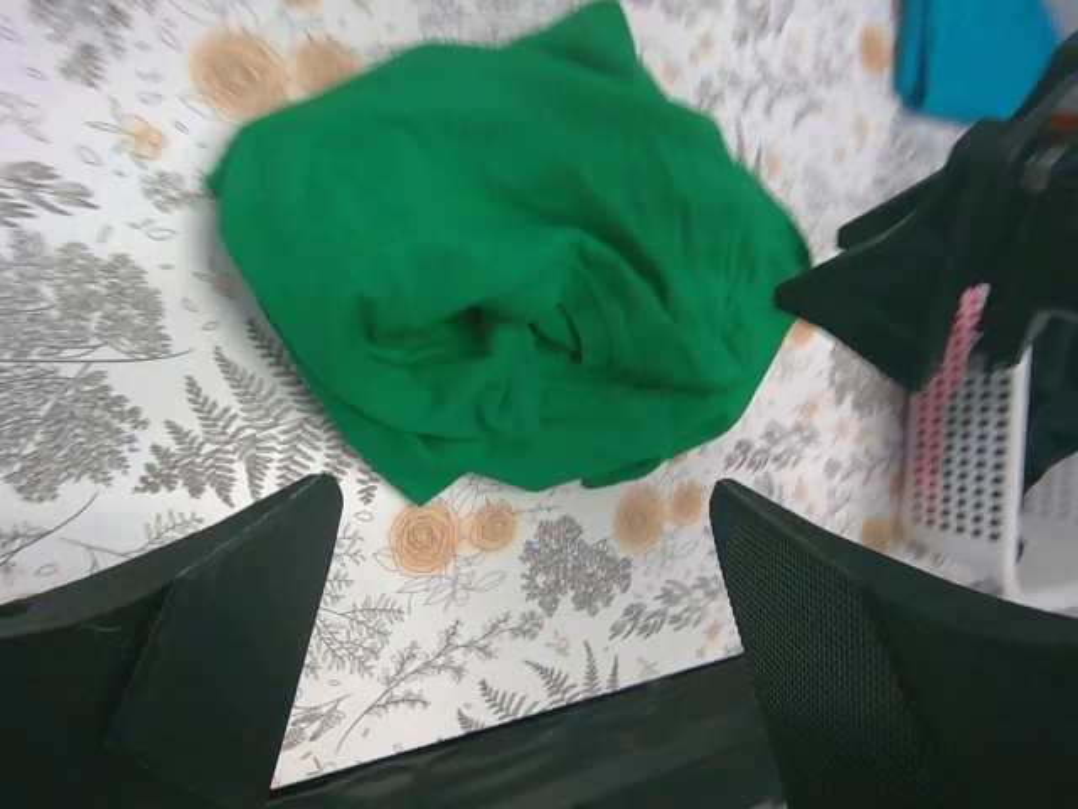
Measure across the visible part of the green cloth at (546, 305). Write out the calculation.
Actual size ≈ 25.9 cm
Edge pixels: (412, 48), (636, 475)
Size in pixels = √((636 − 412)² + (475 − 48)²) = 482 px
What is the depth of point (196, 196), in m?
0.289
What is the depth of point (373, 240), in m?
0.283
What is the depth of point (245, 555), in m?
0.102
